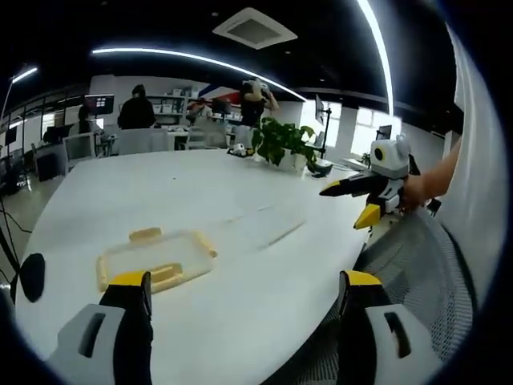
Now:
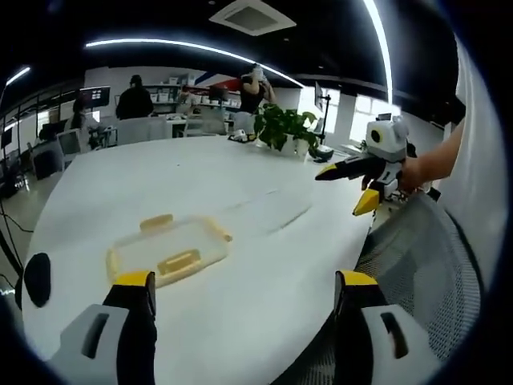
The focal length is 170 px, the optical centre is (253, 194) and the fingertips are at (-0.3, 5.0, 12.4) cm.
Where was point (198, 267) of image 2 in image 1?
[181, 280]
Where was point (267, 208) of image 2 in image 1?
[258, 224]
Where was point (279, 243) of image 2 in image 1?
[266, 260]
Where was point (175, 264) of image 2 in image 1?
[158, 275]
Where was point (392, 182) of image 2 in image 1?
[393, 197]
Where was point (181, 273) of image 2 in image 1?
[163, 285]
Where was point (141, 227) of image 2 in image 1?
[130, 238]
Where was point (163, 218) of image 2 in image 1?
[151, 231]
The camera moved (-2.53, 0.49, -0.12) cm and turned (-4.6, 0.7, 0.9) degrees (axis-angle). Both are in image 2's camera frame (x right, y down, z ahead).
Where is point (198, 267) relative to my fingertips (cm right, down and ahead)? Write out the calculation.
Same point in image 1: (181, 280)
Lens distortion: too large to triangulate
Depth by eye ≈ 20.7 cm
Right of the camera ≈ -7.4 cm
Down from the camera ≈ 9.9 cm
From the fingertips = (right, down, depth) - fingertips = (-7.4, 9.9, 20.7) - (-0.3, 5.0, 12.4) = (-7.1, 4.9, 8.3) cm
Between the fingers? no
